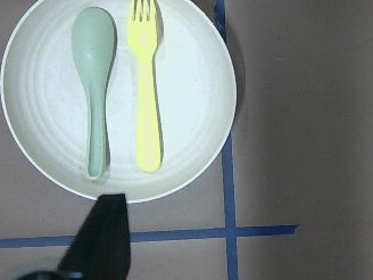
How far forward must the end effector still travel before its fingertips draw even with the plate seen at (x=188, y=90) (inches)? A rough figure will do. roughly 12 inches
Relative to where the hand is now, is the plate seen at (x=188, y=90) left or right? left
